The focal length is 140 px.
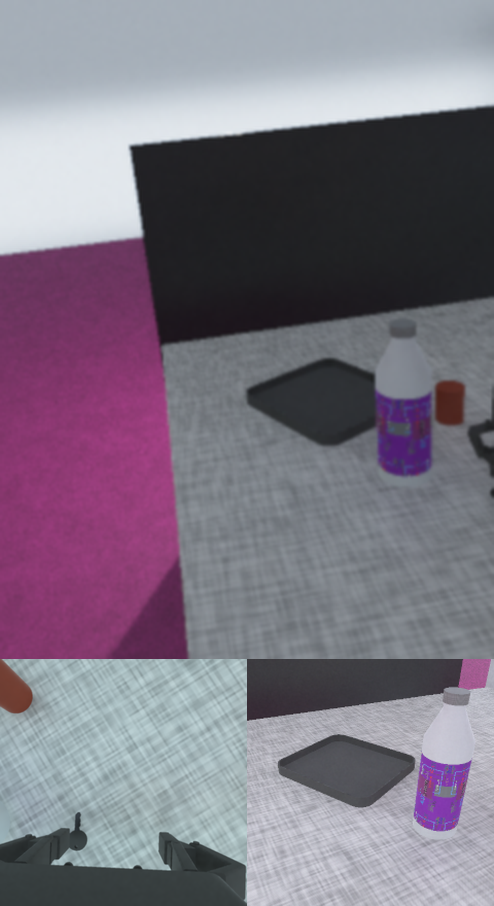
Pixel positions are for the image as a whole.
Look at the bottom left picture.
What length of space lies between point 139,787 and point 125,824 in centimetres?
4.4

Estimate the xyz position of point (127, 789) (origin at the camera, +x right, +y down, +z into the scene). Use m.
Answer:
(0.005, 0.008, 0.153)

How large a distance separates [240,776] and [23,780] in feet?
0.80

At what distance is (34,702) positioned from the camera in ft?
0.52

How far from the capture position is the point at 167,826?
151 mm

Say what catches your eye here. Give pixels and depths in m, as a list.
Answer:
- key [77, 835]: 0.151 m

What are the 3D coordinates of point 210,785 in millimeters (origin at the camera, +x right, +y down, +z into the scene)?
(96, 3, 151)

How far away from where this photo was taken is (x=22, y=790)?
0.16 m

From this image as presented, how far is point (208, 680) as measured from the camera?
6.04 inches

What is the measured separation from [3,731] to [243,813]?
0.29 m

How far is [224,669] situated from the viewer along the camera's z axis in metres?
0.15

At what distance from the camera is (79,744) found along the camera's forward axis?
0.16 m

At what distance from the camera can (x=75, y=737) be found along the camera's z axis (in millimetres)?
157

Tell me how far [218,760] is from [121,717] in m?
0.12

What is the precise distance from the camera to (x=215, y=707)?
0.15 m
